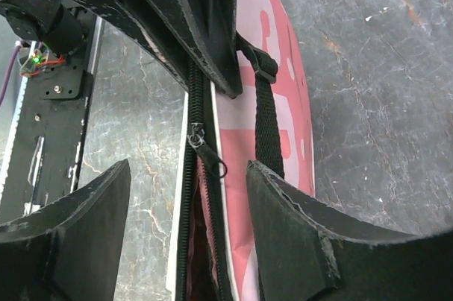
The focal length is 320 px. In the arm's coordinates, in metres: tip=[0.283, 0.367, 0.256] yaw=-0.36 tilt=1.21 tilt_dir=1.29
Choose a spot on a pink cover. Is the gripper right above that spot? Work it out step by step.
Pink cover: pixel (264, 27)
Where the gripper would land: (196, 174)
Error right in the picture ≈ 0.043 m
Error up in the picture ≈ 0.125 m
Picture right, in the arm's axes = (cos(yaw), sin(yaw)) = (cos(-0.36), sin(-0.36)) = (0.936, -0.352)
Picture up, in the arm's axes = (-sin(yaw), cos(yaw)) = (0.352, 0.936)
Move = error right × picture right + error up × picture up = 0.043 × (0.936, -0.352) + 0.125 × (0.352, 0.936) = (0.084, 0.102) m
Goal = tip + move = (0.283, 0.367) + (0.084, 0.102) = (0.367, 0.469) m
Distance to move = √(0.084² + 0.102²) = 0.132 m
Lined up (within 0.02 m)? 0.132 ≥ 0.02, so no
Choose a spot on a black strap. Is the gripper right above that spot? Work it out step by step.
Black strap: pixel (269, 156)
Where the gripper would land: (196, 174)
Error right in the picture ≈ 0.038 m
Error up in the picture ≈ 0.011 m
Picture right, in the arm's axes = (cos(yaw), sin(yaw)) = (cos(-0.36), sin(-0.36)) = (0.936, -0.352)
Picture up, in the arm's axes = (-sin(yaw), cos(yaw)) = (0.352, 0.936)
Move = error right × picture right + error up × picture up = 0.038 × (0.936, -0.352) + 0.011 × (0.352, 0.936) = (0.039, -0.003) m
Goal = tip + move = (0.283, 0.367) + (0.039, -0.003) = (0.322, 0.364) m
Distance to move = √(0.039² + (-0.003)²) = 0.039 m
Lined up (within 0.02 m)? 0.039 ≥ 0.02, so no
